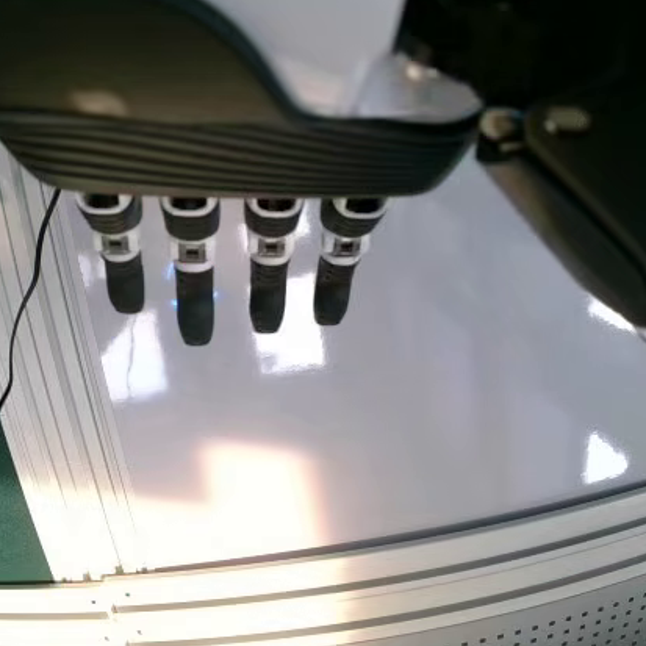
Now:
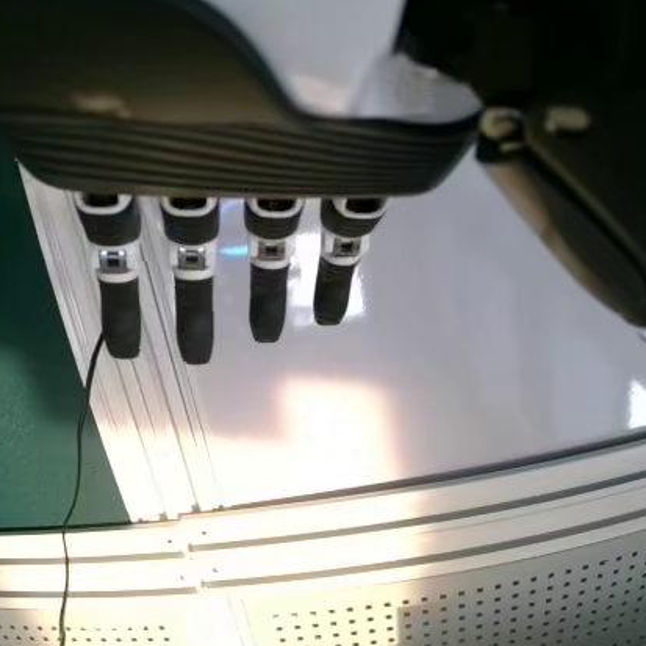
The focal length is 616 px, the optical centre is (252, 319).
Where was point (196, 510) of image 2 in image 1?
[119, 572]
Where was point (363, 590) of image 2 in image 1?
out of view
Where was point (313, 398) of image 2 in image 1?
[236, 462]
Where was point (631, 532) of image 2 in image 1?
[565, 597]
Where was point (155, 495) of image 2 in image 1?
[77, 554]
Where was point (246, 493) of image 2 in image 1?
[169, 555]
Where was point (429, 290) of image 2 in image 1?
[353, 357]
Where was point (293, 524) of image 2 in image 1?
[217, 588]
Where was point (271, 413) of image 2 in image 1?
[195, 476]
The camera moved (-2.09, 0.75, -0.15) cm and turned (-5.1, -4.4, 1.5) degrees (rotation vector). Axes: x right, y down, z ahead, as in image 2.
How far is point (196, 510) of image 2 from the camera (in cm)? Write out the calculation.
In image 1: (119, 572)
Lens distortion: too large to triangulate
Estimated depth ≈ 51.2 cm
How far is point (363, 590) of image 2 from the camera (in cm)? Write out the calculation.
In image 1: out of view, so can't triangulate
Estimated depth ≈ 53.1 cm
